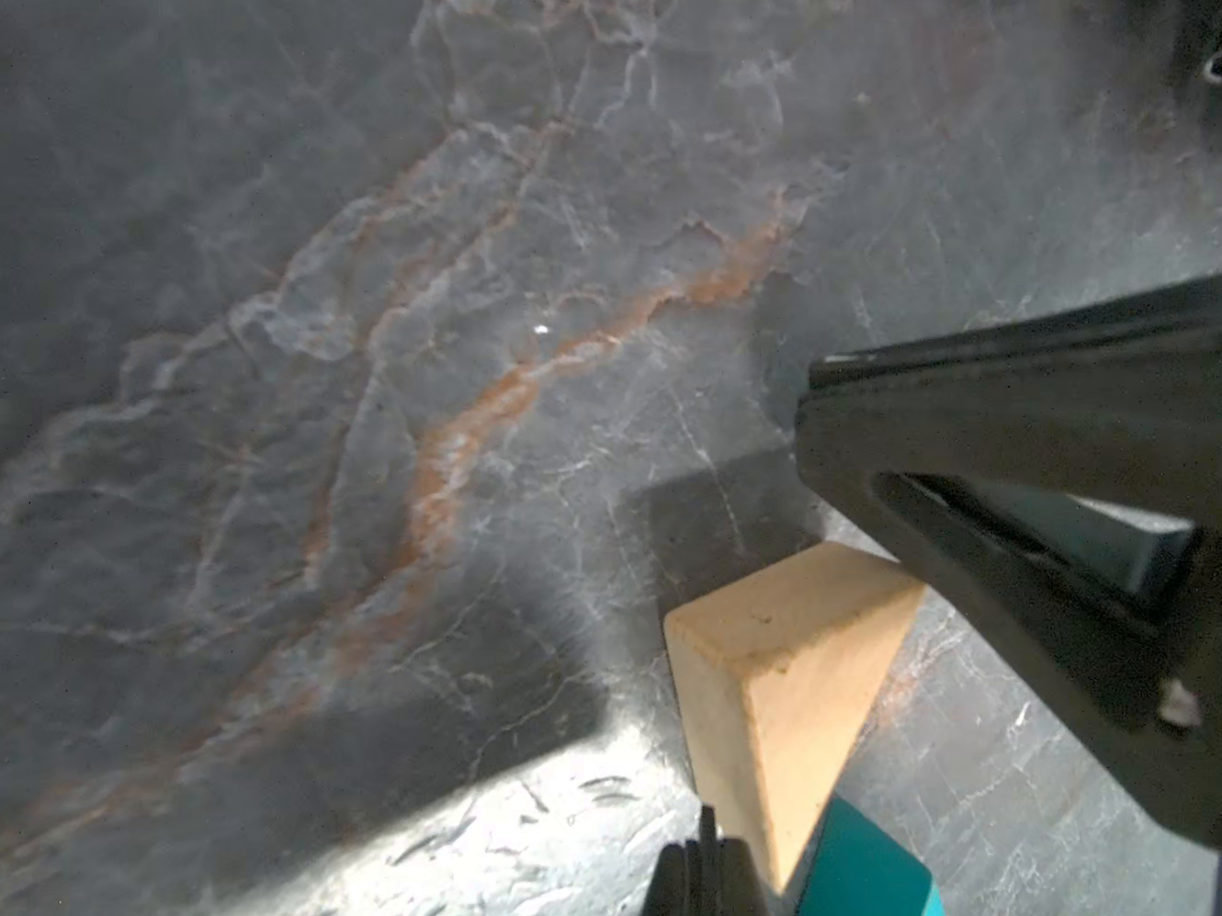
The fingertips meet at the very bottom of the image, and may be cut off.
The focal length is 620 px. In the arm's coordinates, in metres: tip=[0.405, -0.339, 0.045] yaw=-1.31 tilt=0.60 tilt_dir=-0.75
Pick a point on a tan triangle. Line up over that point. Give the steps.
Tan triangle: at (779, 686)
Where the gripper would land: (624, 793)
Error right in the image ≈ 0.015 m
Error up in the image ≈ 0.027 m
Image right, in the arm's axes = (cos(yaw), sin(yaw)) = (cos(-1.31), sin(-1.31)) = (0.258, -0.966)
Image up, in the arm's axes = (-sin(yaw), cos(yaw)) = (0.966, 0.258)
Move = error right × image right + error up × image up = 0.015 × (0.258, -0.966) + 0.027 × (0.966, 0.258) = (0.030, -0.008) m
Goal = tip + move = (0.405, -0.339) + (0.030, -0.008) = (0.435, -0.347) m
Length of the move = √(0.030² + (-0.008)²) = 0.031 m
Lined up to begin with (within 0.02 m)? 0.031 ≥ 0.02, so no
